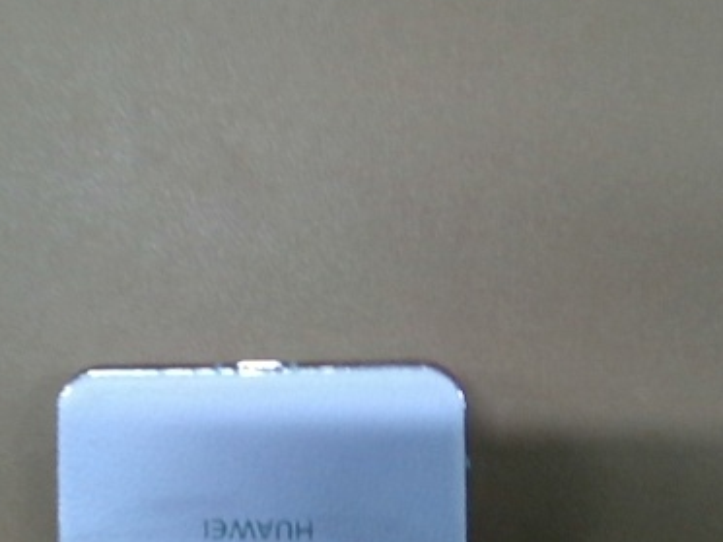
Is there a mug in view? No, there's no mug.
Of the two, point (53, 348) and point (313, 445), which one is farther back? Reply in plain English. Point (53, 348).
From this vantage point, how far off is the pale lavender-white phone at (263, 508)? Answer in inches. Round it. Reply in plain English. About 5 inches.
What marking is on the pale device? The word HUAWEI, upside down.
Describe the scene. A pale bluish-white device with rounded corners and a shiny edge lies on a plain brown surface, partly cut off at the bottom of the photo. Upside-down brand lettering is visible on it. The rest of the surface is empty, with a darker shadowy area at the lower right.
